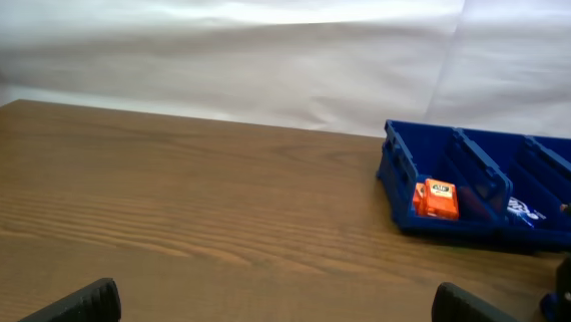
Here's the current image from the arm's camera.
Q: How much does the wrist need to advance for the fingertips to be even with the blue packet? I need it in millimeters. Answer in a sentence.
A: It's 275 mm.
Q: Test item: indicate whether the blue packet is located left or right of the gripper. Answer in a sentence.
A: That's right.
